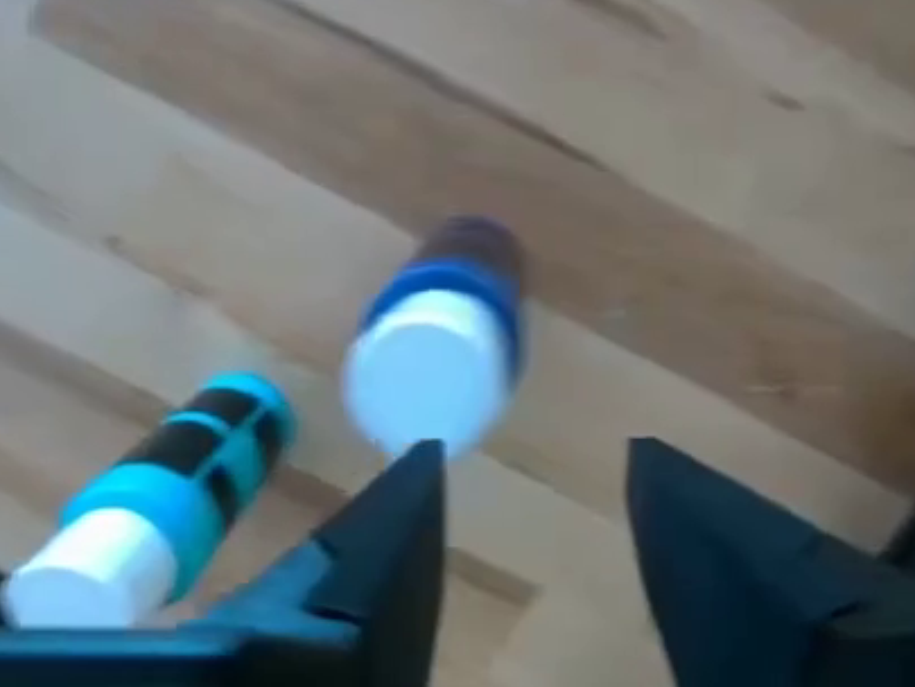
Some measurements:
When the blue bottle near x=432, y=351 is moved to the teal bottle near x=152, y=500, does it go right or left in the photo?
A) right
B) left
B) left
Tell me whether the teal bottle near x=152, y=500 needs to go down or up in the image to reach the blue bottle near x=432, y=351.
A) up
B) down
A) up
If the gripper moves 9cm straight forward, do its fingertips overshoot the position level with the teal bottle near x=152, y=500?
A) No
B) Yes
B) Yes
